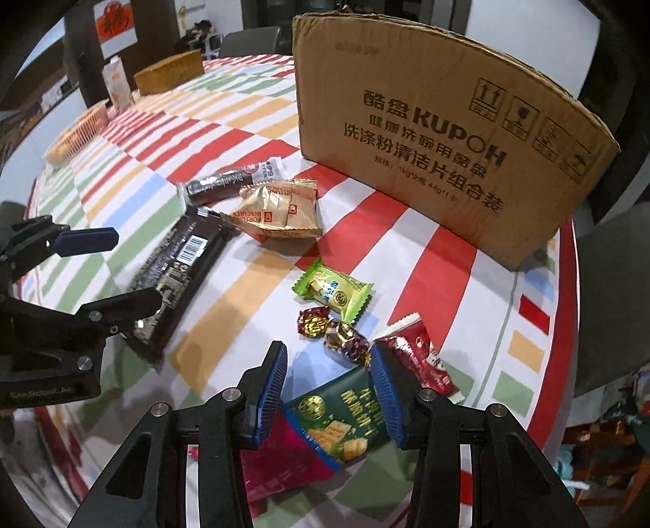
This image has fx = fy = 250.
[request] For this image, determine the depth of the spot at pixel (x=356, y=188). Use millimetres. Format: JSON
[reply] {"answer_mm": 213}
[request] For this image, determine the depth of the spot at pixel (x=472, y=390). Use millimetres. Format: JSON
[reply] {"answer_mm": 133}
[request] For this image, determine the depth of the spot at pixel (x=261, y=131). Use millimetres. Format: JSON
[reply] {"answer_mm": 266}
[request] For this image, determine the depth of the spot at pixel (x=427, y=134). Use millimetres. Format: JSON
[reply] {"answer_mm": 136}
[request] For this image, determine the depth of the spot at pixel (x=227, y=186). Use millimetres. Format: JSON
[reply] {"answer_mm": 199}
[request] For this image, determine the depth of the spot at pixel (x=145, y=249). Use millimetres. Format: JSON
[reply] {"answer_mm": 181}
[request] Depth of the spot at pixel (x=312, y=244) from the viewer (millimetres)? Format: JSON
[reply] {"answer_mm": 184}
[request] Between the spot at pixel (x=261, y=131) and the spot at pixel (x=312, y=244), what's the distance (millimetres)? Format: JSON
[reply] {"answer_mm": 194}
